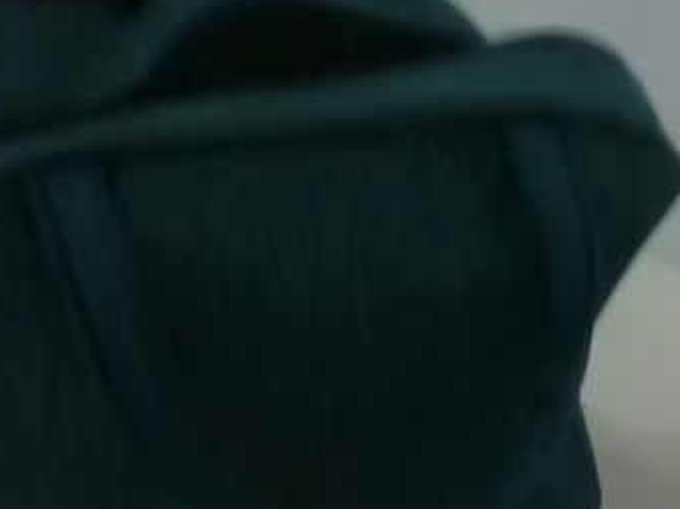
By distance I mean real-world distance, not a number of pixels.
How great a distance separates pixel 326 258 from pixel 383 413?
45mm

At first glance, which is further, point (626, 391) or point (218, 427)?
point (626, 391)

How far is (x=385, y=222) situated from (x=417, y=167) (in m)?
0.015

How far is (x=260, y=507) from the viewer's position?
30.8 cm

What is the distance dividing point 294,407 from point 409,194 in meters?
0.059

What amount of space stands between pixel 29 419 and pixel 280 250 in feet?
0.230

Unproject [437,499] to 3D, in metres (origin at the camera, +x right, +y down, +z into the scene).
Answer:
(0.026, 0.066, 0.327)

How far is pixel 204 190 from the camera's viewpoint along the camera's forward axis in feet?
0.904

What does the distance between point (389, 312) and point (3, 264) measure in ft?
0.288

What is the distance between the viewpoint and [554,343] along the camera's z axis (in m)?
0.309

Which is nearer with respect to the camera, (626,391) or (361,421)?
(361,421)

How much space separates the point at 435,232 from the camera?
0.289m

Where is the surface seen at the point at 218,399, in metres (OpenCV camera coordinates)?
(-0.029, 0.034, 0.291)

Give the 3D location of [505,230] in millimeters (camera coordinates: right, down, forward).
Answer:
(41, -6, 296)

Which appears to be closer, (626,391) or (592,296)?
(592,296)

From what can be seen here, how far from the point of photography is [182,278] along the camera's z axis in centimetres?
27.8

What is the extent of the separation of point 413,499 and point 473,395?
1.40 inches

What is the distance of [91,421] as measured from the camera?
0.289 meters

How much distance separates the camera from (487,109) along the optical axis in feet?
0.925

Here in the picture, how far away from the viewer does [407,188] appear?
11.21 inches

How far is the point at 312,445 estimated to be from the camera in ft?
0.991
